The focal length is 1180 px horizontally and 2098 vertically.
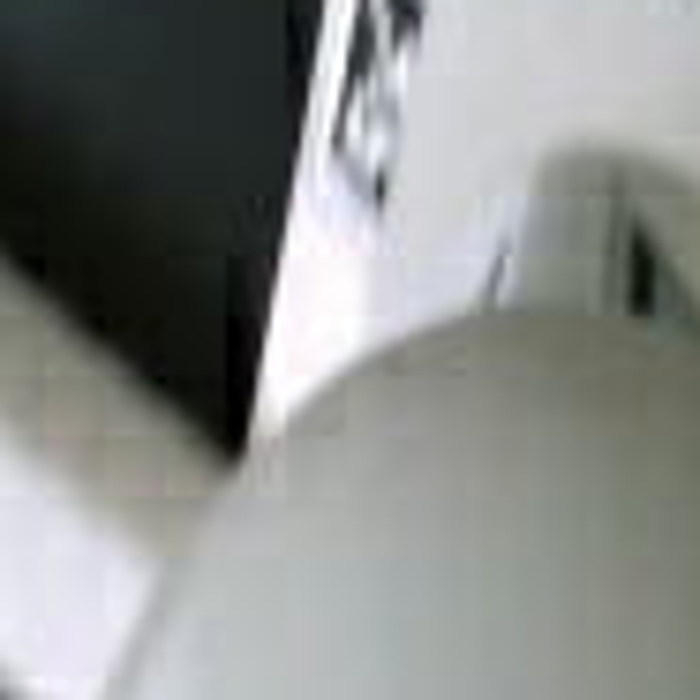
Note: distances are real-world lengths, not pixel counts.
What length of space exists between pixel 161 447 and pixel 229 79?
35 millimetres

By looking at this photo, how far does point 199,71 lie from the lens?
7.90 inches

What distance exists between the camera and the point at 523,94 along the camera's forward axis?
0.508 ft

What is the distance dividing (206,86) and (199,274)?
0.70 inches

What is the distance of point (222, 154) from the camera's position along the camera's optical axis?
20.2 centimetres

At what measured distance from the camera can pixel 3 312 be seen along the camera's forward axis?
0.199 meters

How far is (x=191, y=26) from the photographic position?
0.200 m

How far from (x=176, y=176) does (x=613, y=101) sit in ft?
0.263

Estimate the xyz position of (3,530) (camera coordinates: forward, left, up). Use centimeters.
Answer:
(18.2, 4.9, -1.5)

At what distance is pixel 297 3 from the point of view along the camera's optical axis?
0.197m

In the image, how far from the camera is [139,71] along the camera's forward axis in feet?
0.662

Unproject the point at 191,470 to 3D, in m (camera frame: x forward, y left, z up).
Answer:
(0.199, 0.025, -0.011)

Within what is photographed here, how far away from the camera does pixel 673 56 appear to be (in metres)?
0.151

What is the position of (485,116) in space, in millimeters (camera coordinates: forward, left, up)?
(156, -18, 17)

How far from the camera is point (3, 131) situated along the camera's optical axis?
0.675ft
